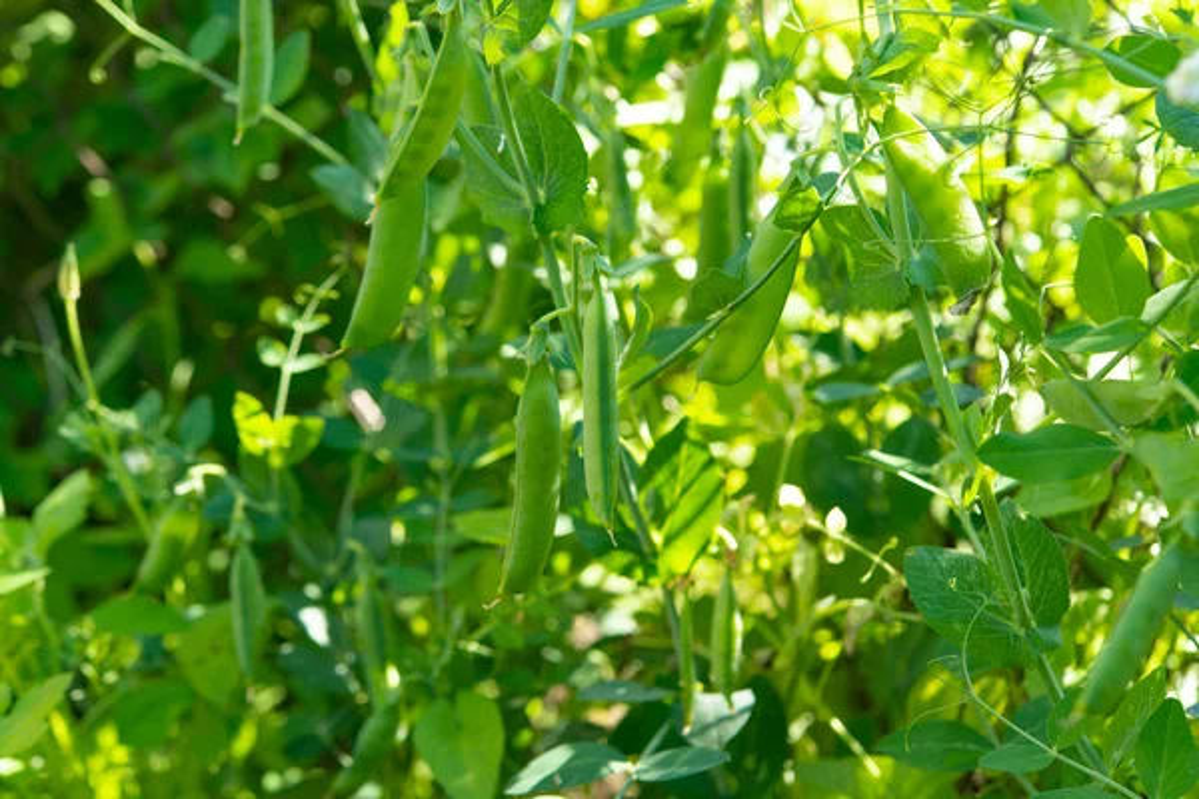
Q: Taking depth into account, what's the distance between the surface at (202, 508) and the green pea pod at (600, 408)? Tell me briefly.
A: Approximately 36 cm.
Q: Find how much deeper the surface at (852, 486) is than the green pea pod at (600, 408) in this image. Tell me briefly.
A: Roughly 23 cm.
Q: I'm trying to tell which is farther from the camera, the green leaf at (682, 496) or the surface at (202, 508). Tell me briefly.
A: the surface at (202, 508)
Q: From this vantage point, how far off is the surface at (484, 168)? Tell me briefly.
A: It's roughly 75 cm from the lens.
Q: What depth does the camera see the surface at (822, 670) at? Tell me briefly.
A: 97 cm.
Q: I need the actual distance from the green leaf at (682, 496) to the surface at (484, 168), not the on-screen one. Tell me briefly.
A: I get 14 cm.
